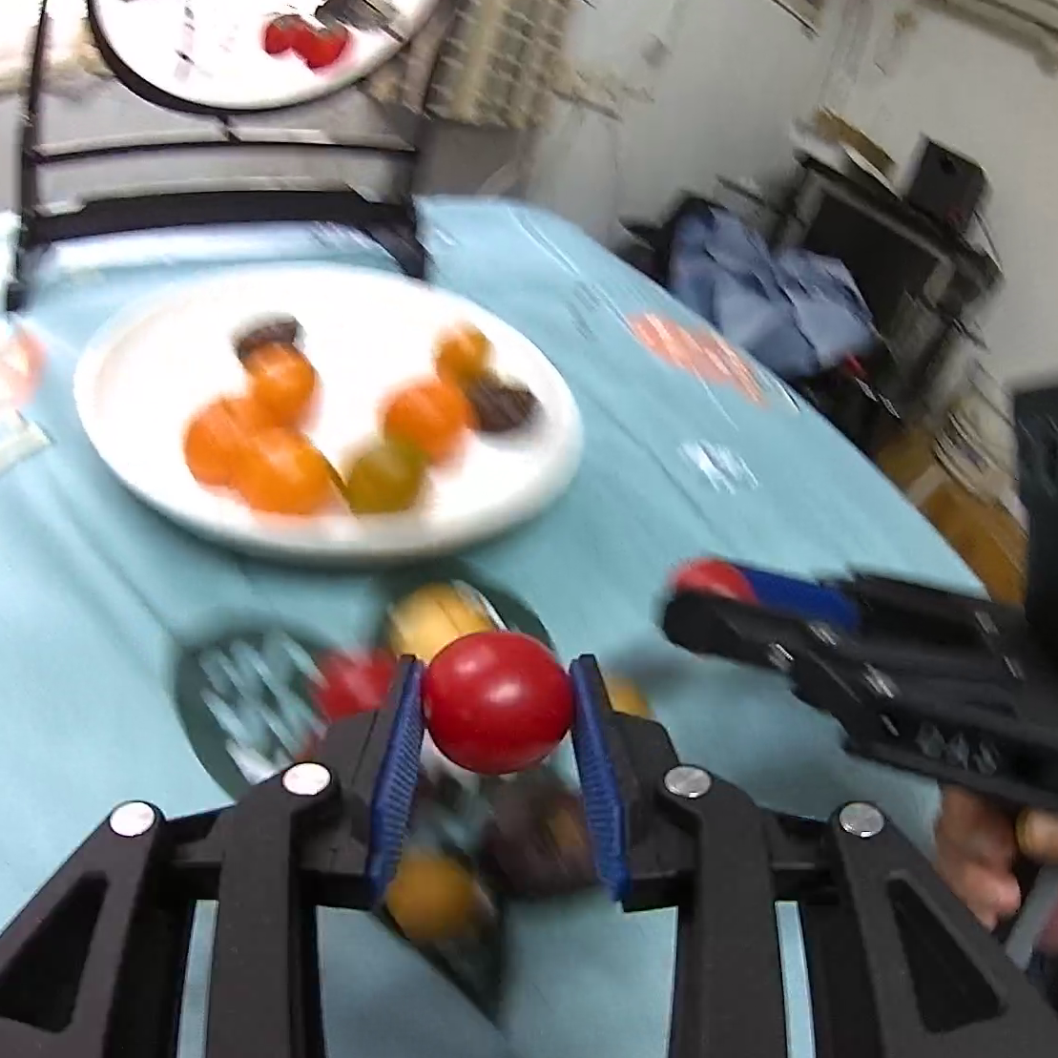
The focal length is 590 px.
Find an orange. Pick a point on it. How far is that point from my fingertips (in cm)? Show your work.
Where the fingertips would meet: at (493, 672), depth ≈ 13.1 cm
Orange: at (427, 416), depth ≈ 25.8 cm
Forward = object depth − fingertip depth = 25.8 − 13.1 = 12.7 cm
Right of the fingertips ≈ -2.9 cm
Down from the fingertips ≈ -8.1 cm
Total distance = √(forward² + right² + down²) = √(12.7² + (-2.9)² + (-8.1)²) = 15.3 cm
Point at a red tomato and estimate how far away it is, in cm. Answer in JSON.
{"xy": [496, 696], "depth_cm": 10.3}
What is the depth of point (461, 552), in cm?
25.7
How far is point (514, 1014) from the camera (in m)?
0.125
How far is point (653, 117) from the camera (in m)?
1.143
